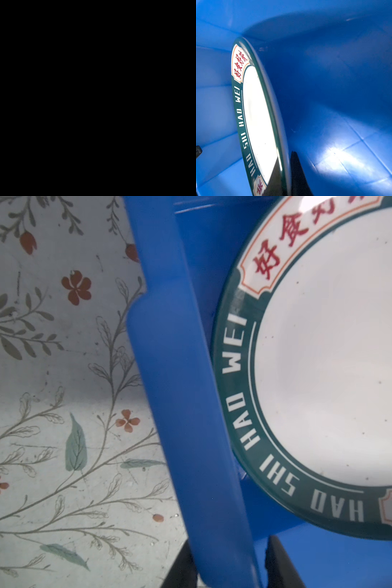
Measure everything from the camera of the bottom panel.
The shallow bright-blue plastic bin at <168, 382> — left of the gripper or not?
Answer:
Yep.
